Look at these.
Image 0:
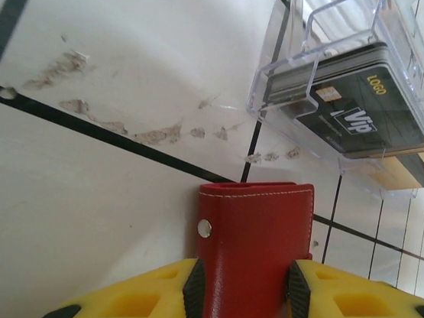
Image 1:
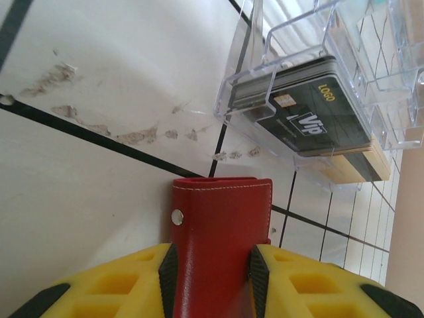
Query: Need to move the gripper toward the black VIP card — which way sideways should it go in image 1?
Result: Right.
